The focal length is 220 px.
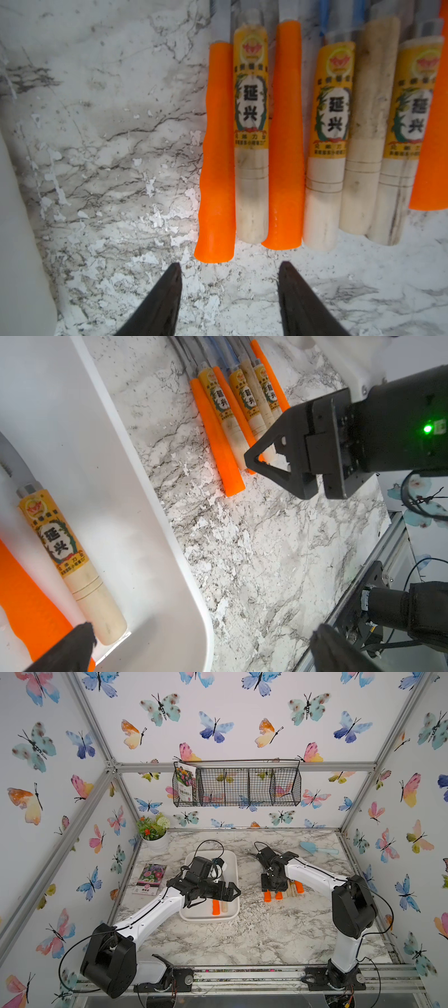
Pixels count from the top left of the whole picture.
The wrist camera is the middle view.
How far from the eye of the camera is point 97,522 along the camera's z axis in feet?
0.64

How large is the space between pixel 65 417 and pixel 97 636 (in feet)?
0.60

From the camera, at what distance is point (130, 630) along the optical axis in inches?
7.98

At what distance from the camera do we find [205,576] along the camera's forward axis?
266 millimetres

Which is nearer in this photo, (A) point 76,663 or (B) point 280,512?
(A) point 76,663

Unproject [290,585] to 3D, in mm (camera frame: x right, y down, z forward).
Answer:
(100, 118, 358)

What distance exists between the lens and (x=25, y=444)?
16.8 centimetres

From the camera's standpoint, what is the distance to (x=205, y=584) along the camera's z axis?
26.4cm

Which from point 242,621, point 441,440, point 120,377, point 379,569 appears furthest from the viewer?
point 379,569

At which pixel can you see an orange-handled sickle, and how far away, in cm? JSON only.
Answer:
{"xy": [15, 579], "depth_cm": 14.3}

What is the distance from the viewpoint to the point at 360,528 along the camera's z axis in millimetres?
520

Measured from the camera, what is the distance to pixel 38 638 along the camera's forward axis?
5.77 inches

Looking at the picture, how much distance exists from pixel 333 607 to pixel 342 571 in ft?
0.22

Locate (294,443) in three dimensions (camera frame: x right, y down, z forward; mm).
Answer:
(51, -41, 172)

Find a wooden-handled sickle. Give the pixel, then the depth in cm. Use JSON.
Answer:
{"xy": [69, 555], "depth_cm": 16.0}

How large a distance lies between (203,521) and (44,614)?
0.17 meters

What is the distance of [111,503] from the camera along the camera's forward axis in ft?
0.67

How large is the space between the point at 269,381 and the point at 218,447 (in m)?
0.15

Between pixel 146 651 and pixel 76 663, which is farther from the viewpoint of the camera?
pixel 146 651
